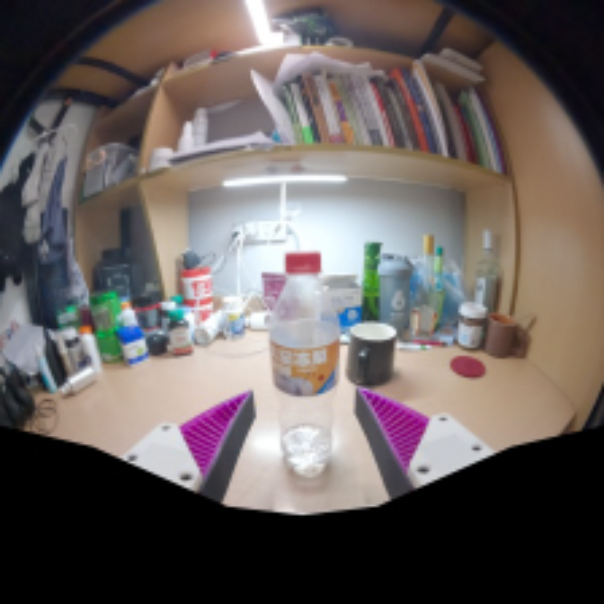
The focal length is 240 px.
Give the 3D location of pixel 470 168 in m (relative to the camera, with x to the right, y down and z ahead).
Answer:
(0.408, -0.323, 0.389)

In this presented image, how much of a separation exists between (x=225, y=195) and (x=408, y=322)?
77.6 cm

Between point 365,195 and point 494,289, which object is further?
point 365,195

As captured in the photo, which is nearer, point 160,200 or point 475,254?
point 160,200

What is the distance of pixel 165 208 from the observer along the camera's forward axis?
0.59 metres

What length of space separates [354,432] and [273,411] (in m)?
0.13

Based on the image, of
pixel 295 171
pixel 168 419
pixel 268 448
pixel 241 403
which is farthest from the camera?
pixel 295 171

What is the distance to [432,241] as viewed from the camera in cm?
52.5

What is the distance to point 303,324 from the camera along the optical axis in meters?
0.18

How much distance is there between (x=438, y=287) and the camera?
56.7 centimetres

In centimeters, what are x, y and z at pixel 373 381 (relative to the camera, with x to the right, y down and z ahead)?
(13.0, 15.0, 40.8)

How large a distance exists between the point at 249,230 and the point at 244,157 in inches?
15.24

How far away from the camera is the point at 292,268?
188 mm

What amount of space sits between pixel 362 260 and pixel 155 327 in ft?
2.42

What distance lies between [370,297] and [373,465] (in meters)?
0.49

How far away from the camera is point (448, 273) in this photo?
0.59 meters

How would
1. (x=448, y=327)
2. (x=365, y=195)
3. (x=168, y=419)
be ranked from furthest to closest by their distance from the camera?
(x=365, y=195) > (x=448, y=327) > (x=168, y=419)

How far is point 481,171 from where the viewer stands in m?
0.39

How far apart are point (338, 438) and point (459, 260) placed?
86.6 cm

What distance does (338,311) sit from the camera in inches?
25.18

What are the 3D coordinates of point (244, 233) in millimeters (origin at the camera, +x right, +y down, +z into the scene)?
(-213, -241, 801)

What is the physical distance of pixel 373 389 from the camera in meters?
0.40
